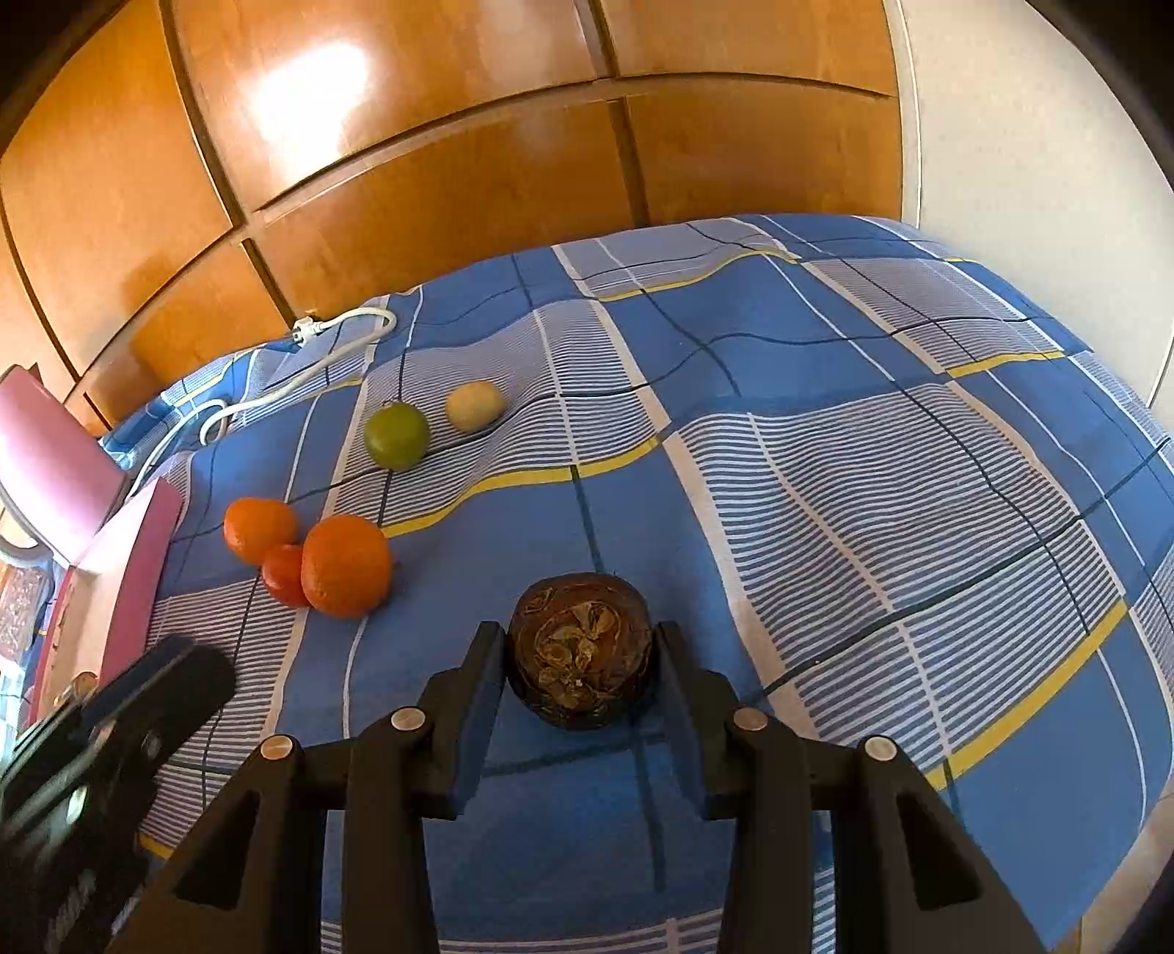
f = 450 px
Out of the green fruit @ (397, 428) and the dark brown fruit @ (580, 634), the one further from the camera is the green fruit.
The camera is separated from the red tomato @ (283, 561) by 157 mm.
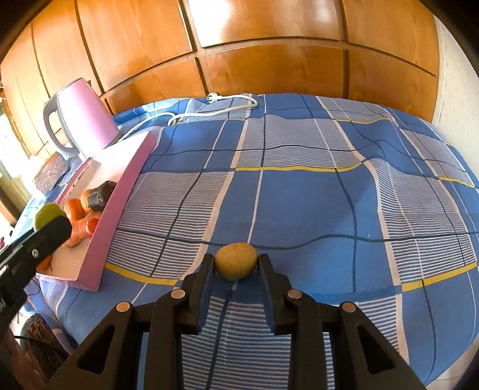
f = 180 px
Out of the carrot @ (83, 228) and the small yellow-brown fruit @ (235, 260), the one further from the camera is the carrot.
